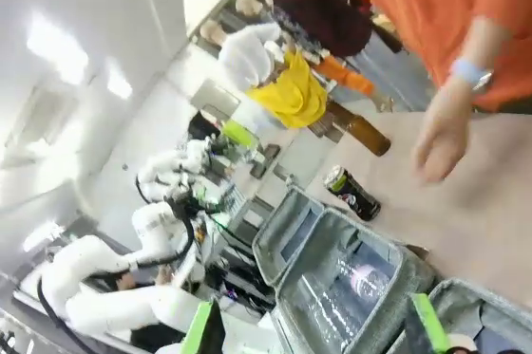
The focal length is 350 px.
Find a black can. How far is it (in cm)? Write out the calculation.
Position in the image: (340, 183)
Edges: (328, 172), (377, 214)
Size in pixels = √((377 - 328)² + (214 - 172)²) = 65 px
Real size ≈ 13.8 cm
Depth = focal length × real size / size in pixels = 350 × 13.8 / 65 = 74.3 cm
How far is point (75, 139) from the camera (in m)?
3.156
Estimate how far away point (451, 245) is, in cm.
50.2
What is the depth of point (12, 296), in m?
2.624
